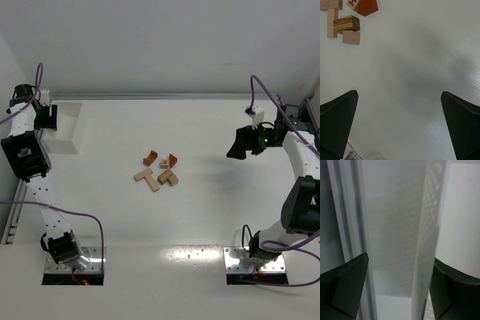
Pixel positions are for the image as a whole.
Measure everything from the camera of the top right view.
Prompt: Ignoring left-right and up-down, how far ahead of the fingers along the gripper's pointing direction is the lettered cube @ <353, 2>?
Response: 26.0 cm

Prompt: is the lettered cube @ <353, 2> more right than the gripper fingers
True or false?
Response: false

